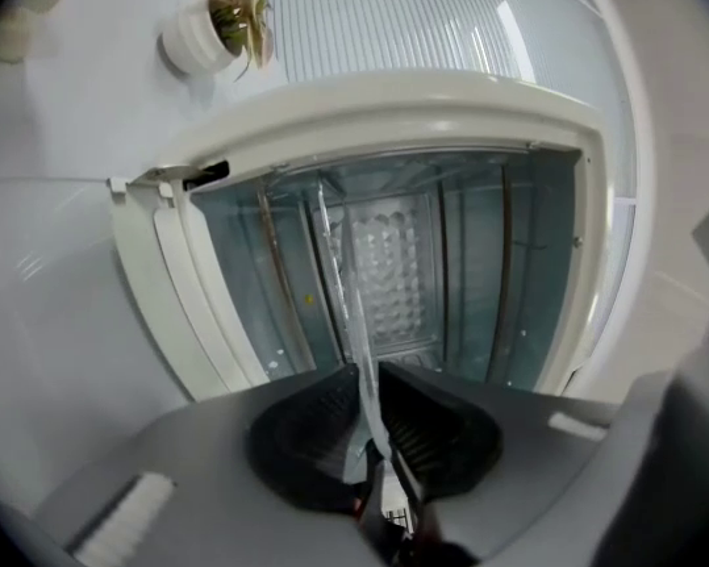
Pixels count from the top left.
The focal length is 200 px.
Input: What's the z-distance of the point at x=255, y=105 from the camera?
Output: Depth: 5.1cm.
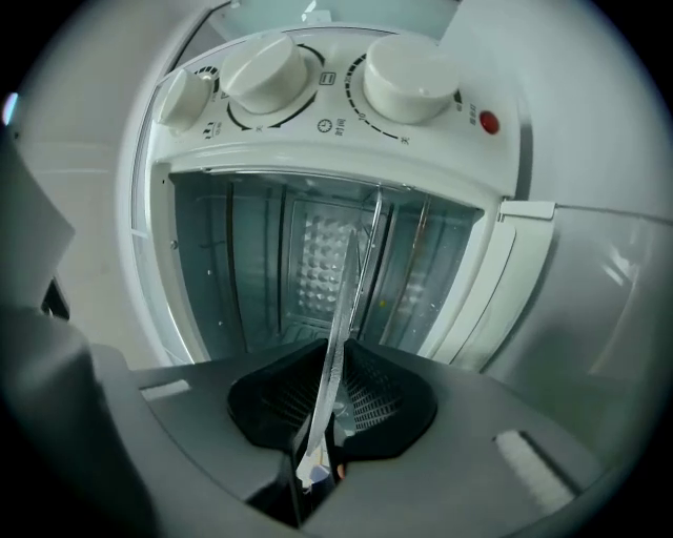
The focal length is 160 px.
Input: What's the z-distance of the point at x=460, y=282 from the camera?
Output: Depth: 8.1cm.
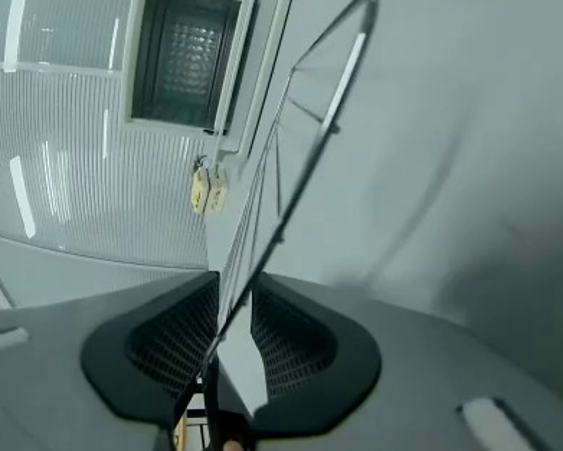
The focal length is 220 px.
Input: What's the z-distance of the point at x=339, y=160 from the camera?
Output: Depth: 15.0cm.
